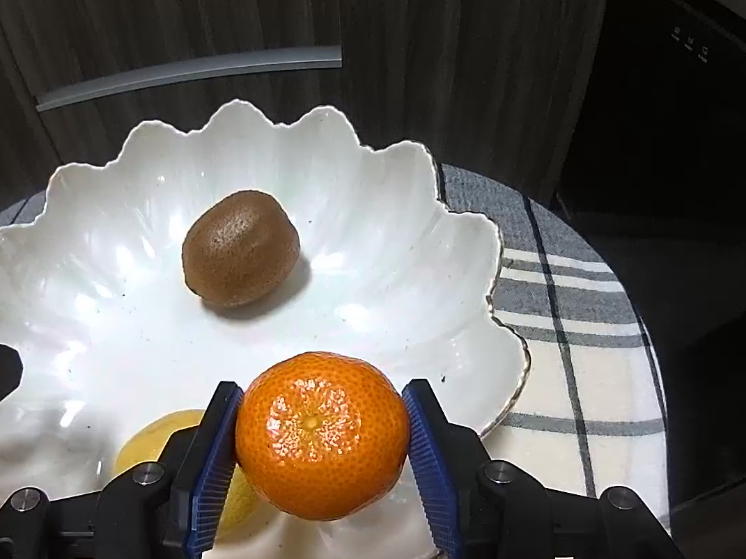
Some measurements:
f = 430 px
The physical width of the brown kiwi comes out to 2.5 inches.
The range from the camera to the brown kiwi is 8.2 inches.
From the white scalloped bowl seen at (391, 285) to the brown kiwi seen at (239, 250) it is 3.1 inches.
